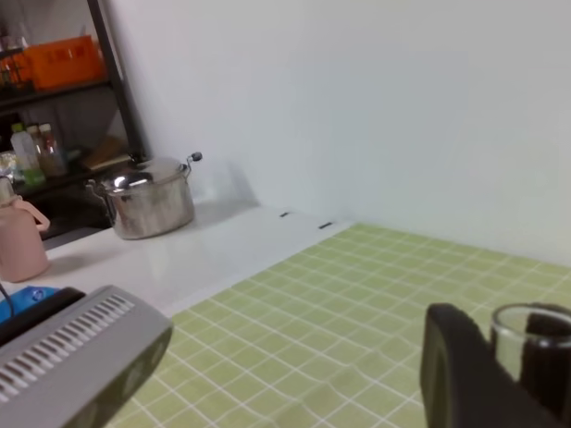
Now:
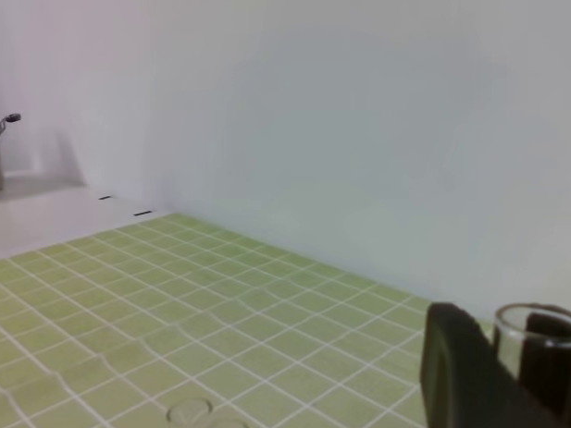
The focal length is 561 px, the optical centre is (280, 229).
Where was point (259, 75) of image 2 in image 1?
[438, 102]
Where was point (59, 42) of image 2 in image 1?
[228, 87]
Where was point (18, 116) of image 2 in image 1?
[200, 155]
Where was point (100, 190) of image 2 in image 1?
[276, 208]
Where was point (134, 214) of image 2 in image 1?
[319, 227]
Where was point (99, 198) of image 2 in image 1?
[279, 216]
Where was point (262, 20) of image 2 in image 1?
[438, 57]
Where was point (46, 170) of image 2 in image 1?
[220, 195]
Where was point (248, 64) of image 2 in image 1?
[426, 93]
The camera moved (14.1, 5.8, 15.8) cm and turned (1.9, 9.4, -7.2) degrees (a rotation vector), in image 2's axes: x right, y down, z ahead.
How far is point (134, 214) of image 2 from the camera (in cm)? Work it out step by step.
In image 1: (319, 227)
Lens distortion: small
With the camera's turn undone = (319, 227) rotated by (-1.9, -9.4, 7.2) degrees = (226, 245)
Disparity in x = 226 - 134 = 92 px
Pixels from centre = 226 - 280 = -54 px
Depth = (focal length · move right - pixels from centre · move ahead) / disparity = (561 · 14.1 - (-54) · 15.8) / 92 = (7910.1 - (-853.2)) / 92 = 8763.3 / 92 = 95.3 cm
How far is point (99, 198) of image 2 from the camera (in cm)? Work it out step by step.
In image 1: (279, 216)
Lens distortion: small
With the camera's turn undone = (279, 216) rotated by (-1.9, -9.4, 7.2) degrees = (187, 229)
Disparity in x = 187 - 99 = 88 px
Pixels from centre = 187 - 280 = -93 px
Depth = (focal length · move right - pixels from centre · move ahead) / disparity = (561 · 14.1 - (-93) · 15.8) / 88 = (7910.1 - (-1469.4)) / 88 = 9379.5 / 88 = 106.6 cm
